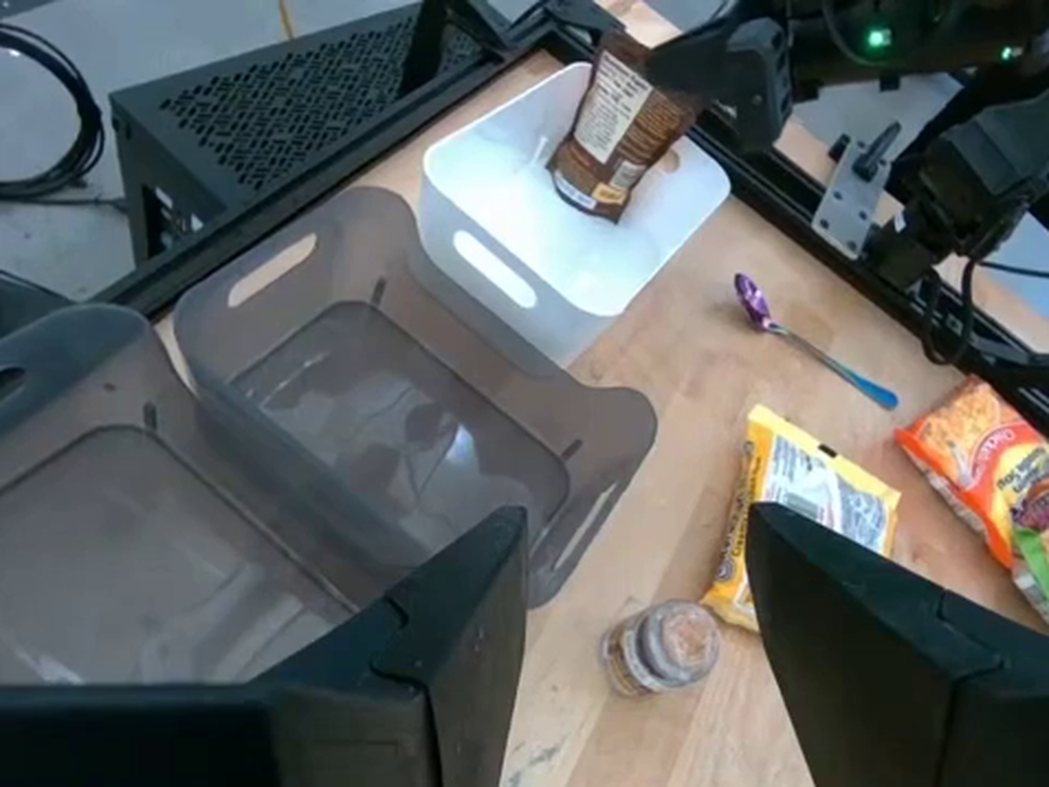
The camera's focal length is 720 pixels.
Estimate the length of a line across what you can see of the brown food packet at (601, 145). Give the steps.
Actual span ≈ 10.3 cm
Edges: (564, 199), (646, 81)
Apparent span = √((646 − 564)² + (199 − 81)²) = 144 px
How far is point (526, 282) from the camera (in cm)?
38.1
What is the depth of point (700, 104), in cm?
44.8
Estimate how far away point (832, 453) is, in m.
0.480
